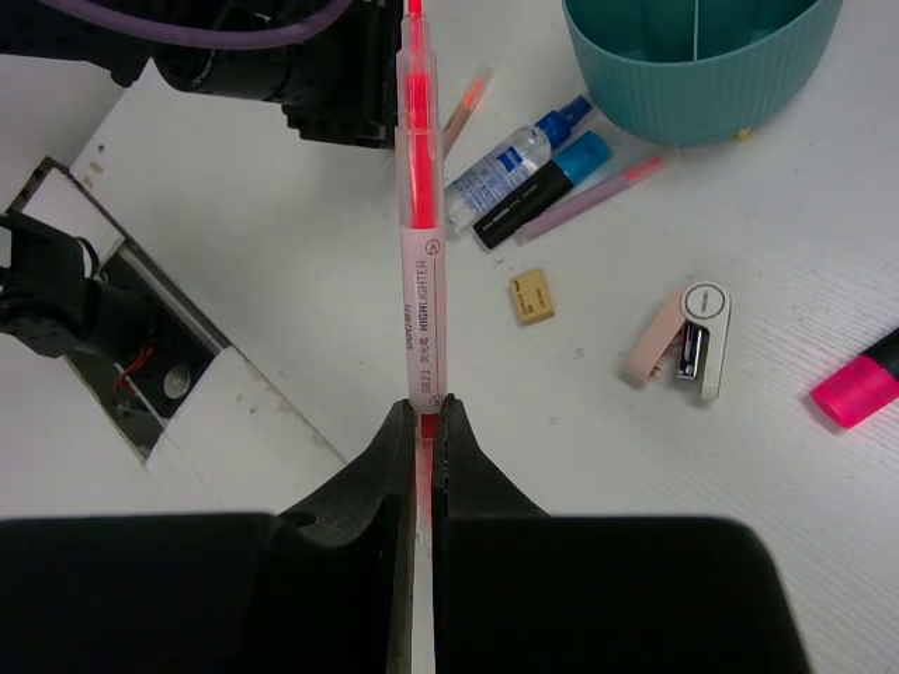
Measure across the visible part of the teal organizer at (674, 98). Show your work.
Real size ~ 12.6 cm
Edges: (582, 73), (811, 73)
Size in the image = 811 - 582 = 229 px
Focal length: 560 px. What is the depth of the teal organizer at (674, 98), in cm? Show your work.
Depth = focal length * real size / size in the image = 560 * 12.6 / 229 = 30.8 cm
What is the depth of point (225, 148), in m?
0.55
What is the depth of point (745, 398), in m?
0.31
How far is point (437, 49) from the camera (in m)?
0.47
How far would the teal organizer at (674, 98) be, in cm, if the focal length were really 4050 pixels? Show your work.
Depth = focal length * real size / size in the image = 4050 * 12.6 / 229 = 222.8 cm
